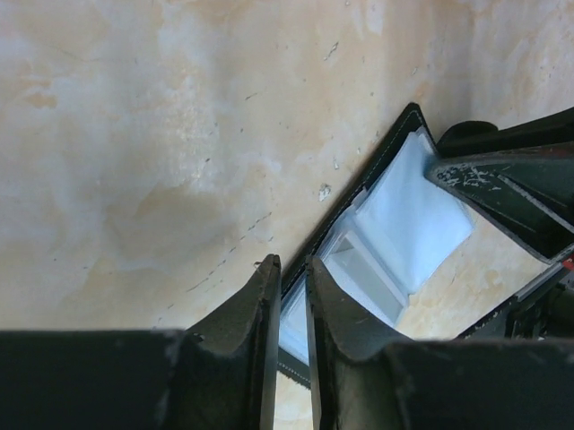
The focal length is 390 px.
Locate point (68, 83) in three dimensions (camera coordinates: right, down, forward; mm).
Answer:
(-64, -39, 114)

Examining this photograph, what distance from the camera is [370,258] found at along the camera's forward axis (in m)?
0.221

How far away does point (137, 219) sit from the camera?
13.7cm

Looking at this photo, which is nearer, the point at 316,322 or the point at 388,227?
the point at 316,322

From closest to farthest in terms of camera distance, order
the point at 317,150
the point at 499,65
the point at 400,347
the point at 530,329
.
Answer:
the point at 400,347 < the point at 317,150 < the point at 499,65 < the point at 530,329

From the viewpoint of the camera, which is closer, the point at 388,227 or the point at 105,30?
the point at 105,30

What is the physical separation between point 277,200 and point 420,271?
125 millimetres

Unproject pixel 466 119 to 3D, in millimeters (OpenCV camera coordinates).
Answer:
(119, -63, 253)

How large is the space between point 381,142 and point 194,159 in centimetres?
10.7

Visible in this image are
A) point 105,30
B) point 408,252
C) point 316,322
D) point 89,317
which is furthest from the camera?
point 408,252

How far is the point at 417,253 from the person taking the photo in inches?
9.55

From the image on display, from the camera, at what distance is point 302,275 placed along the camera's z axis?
0.641ft

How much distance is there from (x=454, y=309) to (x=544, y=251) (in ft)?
0.427

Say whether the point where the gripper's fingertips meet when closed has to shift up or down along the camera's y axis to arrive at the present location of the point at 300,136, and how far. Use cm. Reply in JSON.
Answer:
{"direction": "up", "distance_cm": 5.4}

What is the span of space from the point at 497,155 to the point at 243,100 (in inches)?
5.26

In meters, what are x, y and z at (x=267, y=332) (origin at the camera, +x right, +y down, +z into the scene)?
(-0.005, 0.028, 0.091)

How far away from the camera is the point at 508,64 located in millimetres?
268

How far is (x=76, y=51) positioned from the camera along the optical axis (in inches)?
4.45

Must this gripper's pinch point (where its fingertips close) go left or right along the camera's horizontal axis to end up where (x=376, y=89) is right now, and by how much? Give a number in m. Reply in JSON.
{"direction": "right", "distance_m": 0.043}

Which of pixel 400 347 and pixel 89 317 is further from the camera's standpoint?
pixel 89 317

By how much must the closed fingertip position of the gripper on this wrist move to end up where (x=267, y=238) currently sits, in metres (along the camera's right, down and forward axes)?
(-0.011, -0.009, 0.027)

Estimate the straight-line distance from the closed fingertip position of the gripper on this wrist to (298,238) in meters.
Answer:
0.040

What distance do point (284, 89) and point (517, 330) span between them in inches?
15.18

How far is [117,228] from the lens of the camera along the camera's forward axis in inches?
5.27

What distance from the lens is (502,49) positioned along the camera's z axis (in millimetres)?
258

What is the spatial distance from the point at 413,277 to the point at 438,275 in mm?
51

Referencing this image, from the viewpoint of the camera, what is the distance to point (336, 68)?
6.85 inches
